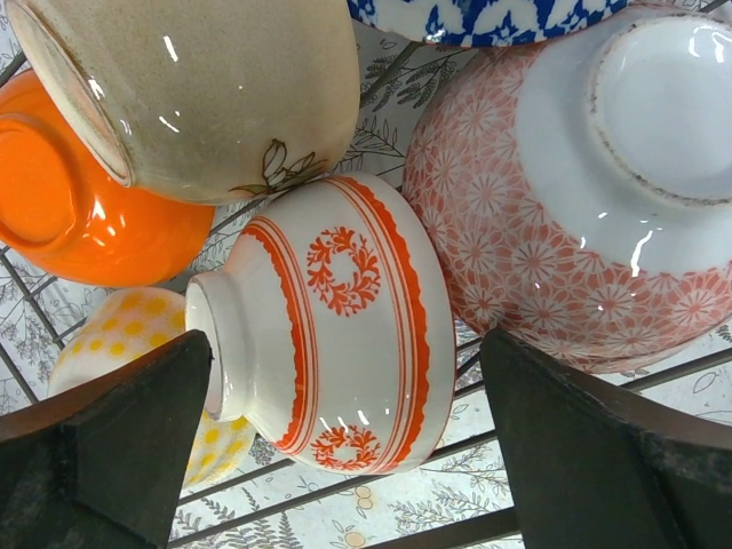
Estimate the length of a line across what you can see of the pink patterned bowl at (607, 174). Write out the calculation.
Real size ≈ 8.5 cm
Opposite edges: (557, 40), (685, 342)
Size in pixels = √((685 − 557)² + (342 − 40)²) = 328 px
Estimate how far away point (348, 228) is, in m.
0.146
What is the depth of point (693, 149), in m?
0.109
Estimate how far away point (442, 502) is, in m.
0.276
